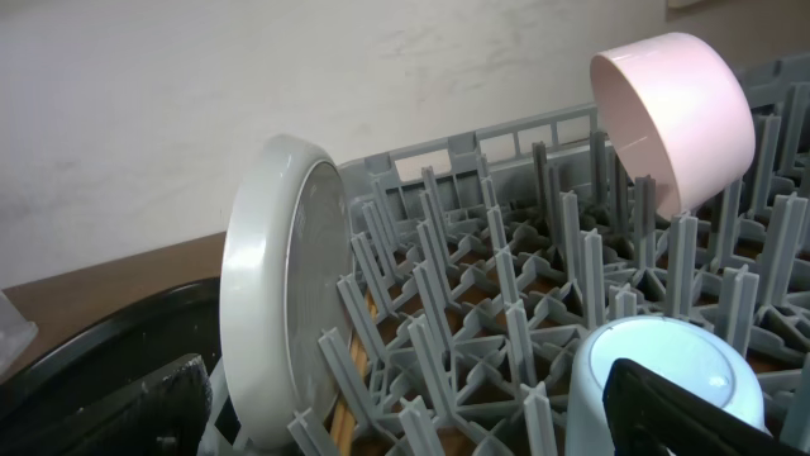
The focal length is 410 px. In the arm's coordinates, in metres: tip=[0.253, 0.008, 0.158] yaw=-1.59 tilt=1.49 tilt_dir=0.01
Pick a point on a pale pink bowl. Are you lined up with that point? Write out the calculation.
Pale pink bowl: at (667, 93)
Going straight down, the gripper lands: below the image
Gap right in the image ≈ 0.146 m
Gap up in the image ≈ 0.163 m
Image right, in the arm's axes = (cos(yaw), sin(yaw)) = (cos(-1.59), sin(-1.59)) = (-0.019, -1.000)
Image up, in the arm's axes = (-sin(yaw), cos(yaw)) = (1.000, -0.019)
Move = gap right × image right + gap up × image up = 0.146 × (-0.019, -1.000) + 0.163 × (1.000, -0.019) = (0.160, -0.149) m
Target = tip + move = (0.253, 0.008) + (0.160, -0.149) = (0.413, -0.141) m
Length of the move = √(0.160² + (-0.149)²) = 0.219 m
Lined up (within 0.02 m)? 0.219 ≥ 0.02, so no
